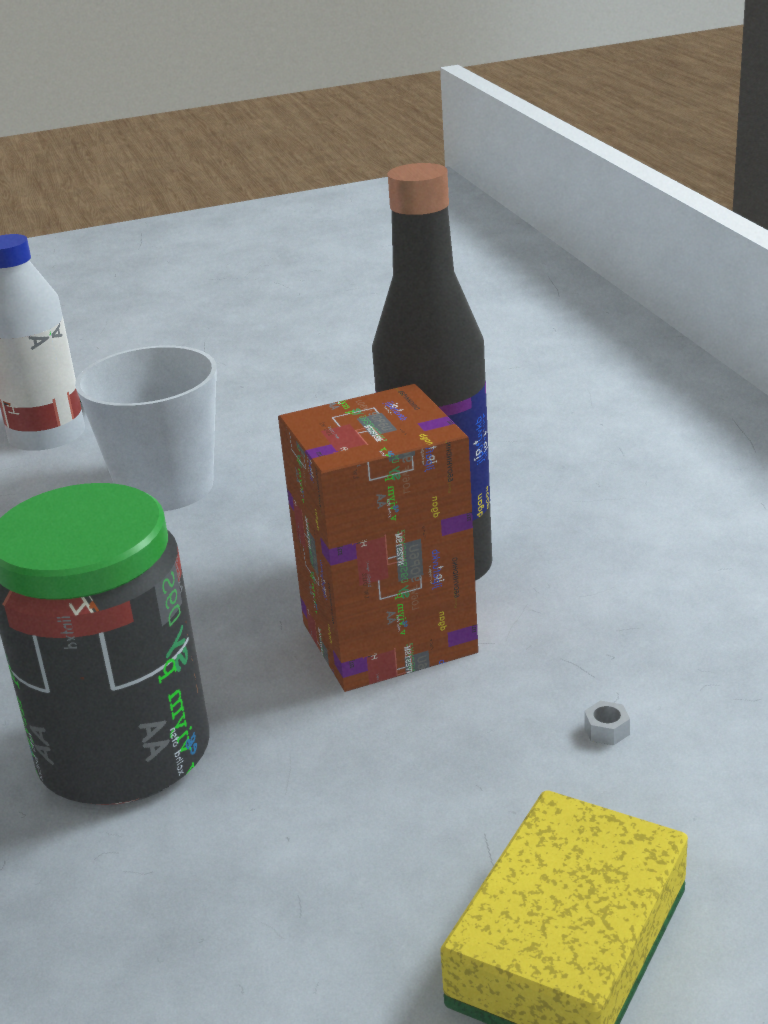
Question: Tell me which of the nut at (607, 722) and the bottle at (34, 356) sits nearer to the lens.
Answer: The nut is nearer the lens.

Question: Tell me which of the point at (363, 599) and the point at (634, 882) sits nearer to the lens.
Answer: The point at (634, 882) is nearer the lens.

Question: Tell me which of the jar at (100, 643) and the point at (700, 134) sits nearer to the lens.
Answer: The jar at (100, 643) is nearer the lens.

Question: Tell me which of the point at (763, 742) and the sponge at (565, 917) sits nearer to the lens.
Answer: The sponge at (565, 917) is nearer the lens.

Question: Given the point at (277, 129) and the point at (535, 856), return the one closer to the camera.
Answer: That would be the point at (535, 856).

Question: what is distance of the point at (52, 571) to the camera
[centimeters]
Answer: That's 57.4 cm.

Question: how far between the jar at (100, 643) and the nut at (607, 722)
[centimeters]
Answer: Around 24.7 cm, point to point.

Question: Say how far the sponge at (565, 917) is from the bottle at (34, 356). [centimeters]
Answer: 57.2 cm

